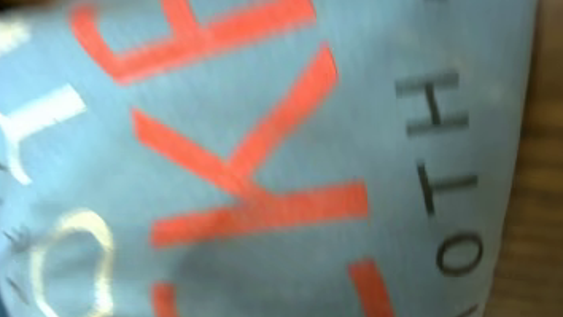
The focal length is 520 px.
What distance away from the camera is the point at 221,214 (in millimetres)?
128

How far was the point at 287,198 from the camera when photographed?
12.4 cm

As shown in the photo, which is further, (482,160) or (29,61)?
(29,61)

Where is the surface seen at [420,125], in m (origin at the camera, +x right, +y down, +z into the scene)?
(0.032, -0.008, 0.119)

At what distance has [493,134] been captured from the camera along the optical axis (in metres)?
0.123

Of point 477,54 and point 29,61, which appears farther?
point 29,61

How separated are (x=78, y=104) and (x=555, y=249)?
140 millimetres

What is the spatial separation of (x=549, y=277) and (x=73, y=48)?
14.9cm

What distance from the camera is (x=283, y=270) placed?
0.125m

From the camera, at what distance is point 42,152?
0.146m

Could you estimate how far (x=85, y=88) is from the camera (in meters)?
0.139

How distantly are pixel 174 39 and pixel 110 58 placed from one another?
0.019m

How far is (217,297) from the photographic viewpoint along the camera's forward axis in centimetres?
12.8

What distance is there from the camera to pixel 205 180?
13.0 centimetres

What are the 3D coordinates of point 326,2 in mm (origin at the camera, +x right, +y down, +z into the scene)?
(10, -35, 119)

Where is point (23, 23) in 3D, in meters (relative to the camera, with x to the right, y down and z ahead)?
(-0.069, -0.036, 0.145)

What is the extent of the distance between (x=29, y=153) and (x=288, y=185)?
0.249 ft

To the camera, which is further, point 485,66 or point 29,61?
point 29,61

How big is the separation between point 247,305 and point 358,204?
0.122 feet

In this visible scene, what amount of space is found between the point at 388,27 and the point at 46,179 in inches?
3.91

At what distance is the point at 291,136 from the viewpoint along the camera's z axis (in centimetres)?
12.3
